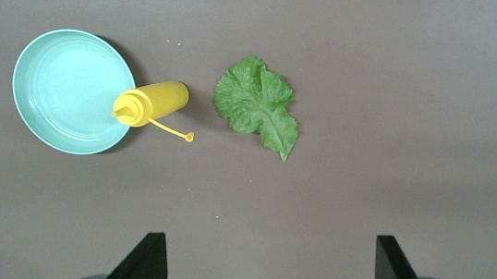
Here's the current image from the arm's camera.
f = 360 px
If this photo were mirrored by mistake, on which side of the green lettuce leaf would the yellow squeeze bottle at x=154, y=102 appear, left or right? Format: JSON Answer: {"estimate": "right"}
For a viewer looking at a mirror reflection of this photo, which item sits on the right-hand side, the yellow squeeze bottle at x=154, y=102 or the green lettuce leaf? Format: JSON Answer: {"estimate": "the yellow squeeze bottle"}
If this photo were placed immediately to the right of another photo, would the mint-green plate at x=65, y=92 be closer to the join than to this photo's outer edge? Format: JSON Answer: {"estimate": "yes"}
